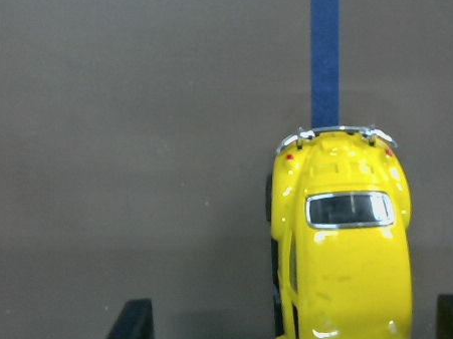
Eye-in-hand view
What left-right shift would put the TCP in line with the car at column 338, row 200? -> 0.013 m right, approximately.
